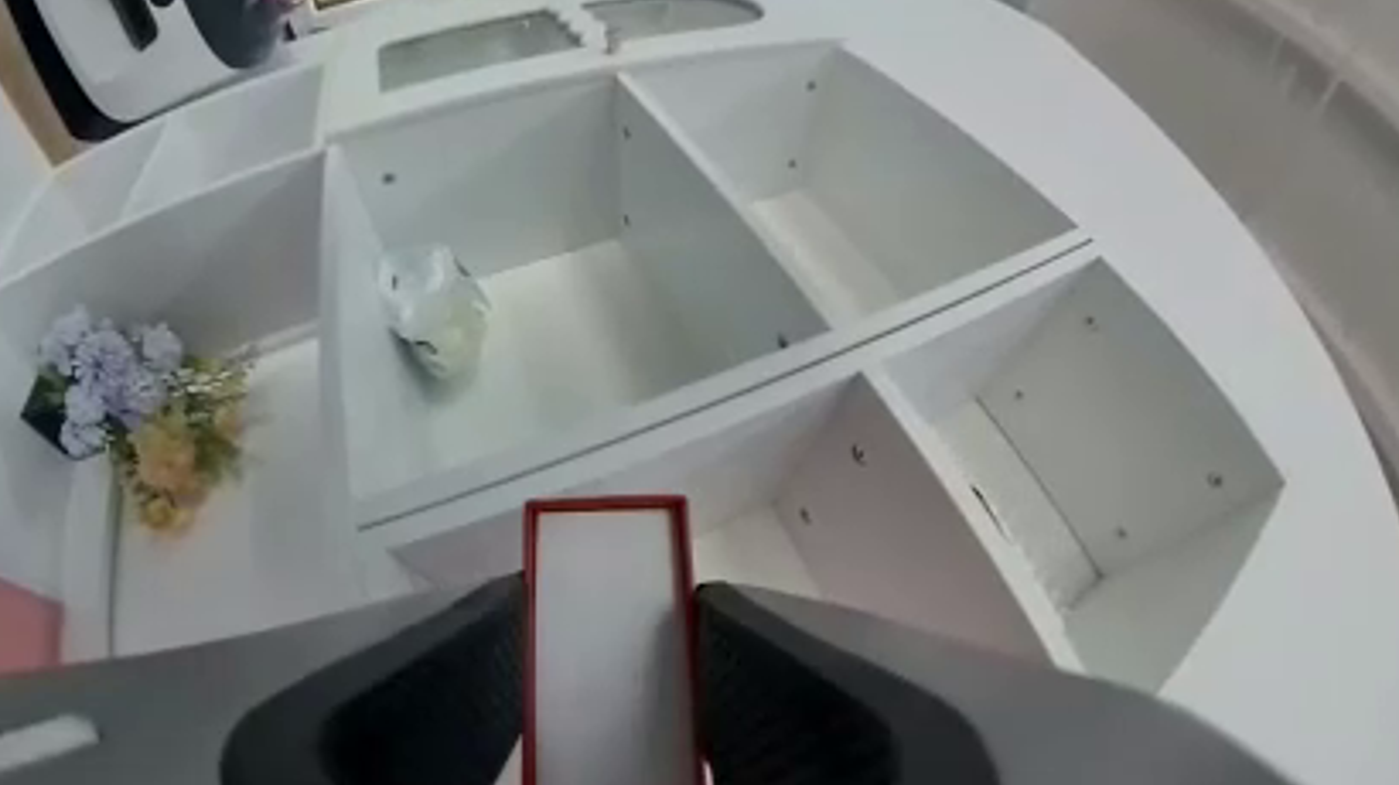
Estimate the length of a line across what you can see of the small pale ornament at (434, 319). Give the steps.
Actual span ≈ 13.4 cm
Endpoints: (427, 246), (441, 379)
Span in the image = √((441 − 427)² + (379 − 246)²) = 134 px
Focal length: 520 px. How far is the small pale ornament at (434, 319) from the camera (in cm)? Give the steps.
Depth = focal length × actual span / span in the image = 520 × 13.4 / 134 = 52.0 cm
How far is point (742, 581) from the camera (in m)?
0.441
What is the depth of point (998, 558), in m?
0.224
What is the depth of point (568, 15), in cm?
62.9
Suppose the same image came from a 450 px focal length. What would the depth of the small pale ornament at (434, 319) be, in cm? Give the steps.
Depth = focal length × actual span / span in the image = 450 × 13.4 / 134 = 45.0 cm
